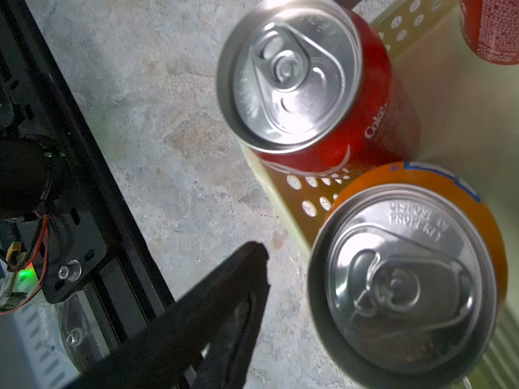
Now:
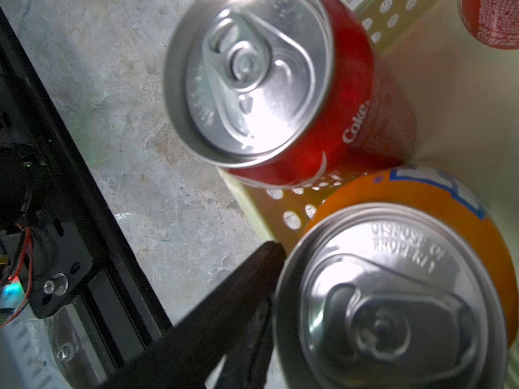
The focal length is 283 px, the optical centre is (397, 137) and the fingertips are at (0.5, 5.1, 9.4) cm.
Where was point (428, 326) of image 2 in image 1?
[434, 283]
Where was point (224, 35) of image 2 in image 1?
[268, 44]
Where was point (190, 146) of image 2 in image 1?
[236, 134]
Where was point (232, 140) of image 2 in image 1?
[272, 131]
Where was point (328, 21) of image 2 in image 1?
[358, 37]
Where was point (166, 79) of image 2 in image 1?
[218, 79]
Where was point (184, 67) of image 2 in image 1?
[231, 69]
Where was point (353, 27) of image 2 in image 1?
[377, 43]
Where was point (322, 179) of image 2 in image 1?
[342, 172]
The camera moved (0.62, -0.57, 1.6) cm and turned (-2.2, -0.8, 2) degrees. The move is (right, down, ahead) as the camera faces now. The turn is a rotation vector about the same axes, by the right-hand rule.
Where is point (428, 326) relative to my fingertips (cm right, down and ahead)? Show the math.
Same point in image 1: (434, 283)
Lens distortion: small
Without the rotation = (434, 283) rotated by (2.2, 0.8, -2) degrees = (442, 268)
Disparity in y = 268 - 326 = -58 px
Pixels from centre = 268 - 137 = 131 px
Depth = (focal length * move down - pixels from centre * move ahead) / disparity = (283 * (-0.57) - 131 * 1.6) / (-58) = (-161.31 - 209.6) / (-58) = -370.91 / (-58) = 6.4 cm
Right of the camera ≈ 0.7 cm
Down from the camera ≈ 4.0 cm
Offset = (right, down, depth) - fingertips = (0.7, 4.0, 6.4) - (0.5, 5.1, 9.4) = (0.2, -1.1, -3.0) cm
Would closing now pinch that exact spot? no
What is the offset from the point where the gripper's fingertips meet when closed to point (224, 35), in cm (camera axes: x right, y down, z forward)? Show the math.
Same point in image 1: (268, 44)
Lens distortion: small
Without the rotation = (268, 44) rotated by (2.2, 0.8, -2) degrees = (268, 37)
Disparity in x = 268 - 224 = 44 px
Pixels from centre = 268 - 397 = -129 px
Depth = (focal length * move right - pixels from centre * move ahead) / disparity = (283 * 0.62 - (-129) * 1.6) / 44 = (175.46 - (-206.4)) / 44 = 381.86 / 44 = 8.7 cm
Right of the camera ≈ -5.3 cm
Down from the camera ≈ -2.9 cm
Offset = (right, down, depth) - fingertips = (-5.3, -2.9, 8.7) - (0.5, 5.1, 9.4) = (-5.8, -8.0, -0.7) cm
Would closing now pinch that exact spot? no
